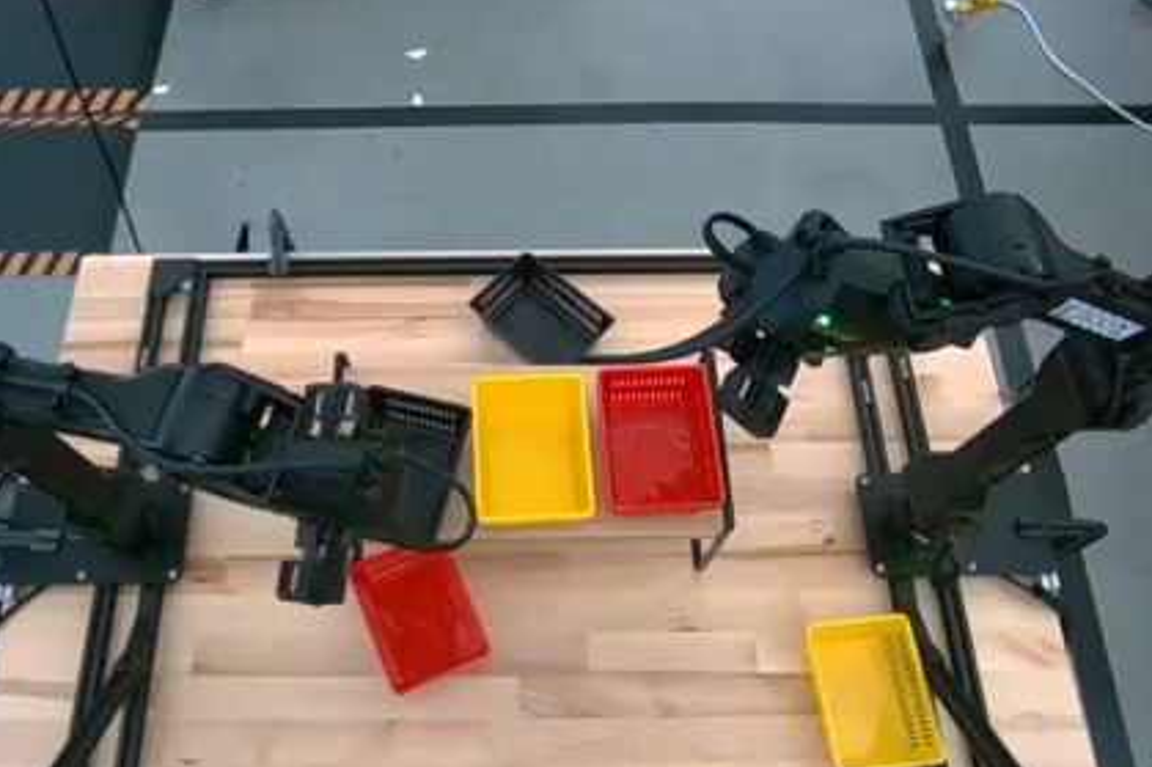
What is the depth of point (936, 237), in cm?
54.6
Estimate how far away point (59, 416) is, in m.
0.577
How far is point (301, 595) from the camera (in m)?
0.685
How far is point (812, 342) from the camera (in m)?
0.627
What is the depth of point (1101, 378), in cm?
67.6
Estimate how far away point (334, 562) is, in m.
0.687
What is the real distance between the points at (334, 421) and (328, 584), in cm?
13.1
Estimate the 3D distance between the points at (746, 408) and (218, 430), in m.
0.364
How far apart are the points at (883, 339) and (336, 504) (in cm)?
37.6
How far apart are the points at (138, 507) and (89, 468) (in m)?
0.094
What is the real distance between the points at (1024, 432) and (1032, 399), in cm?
3.1
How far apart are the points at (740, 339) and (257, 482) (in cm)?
37.0
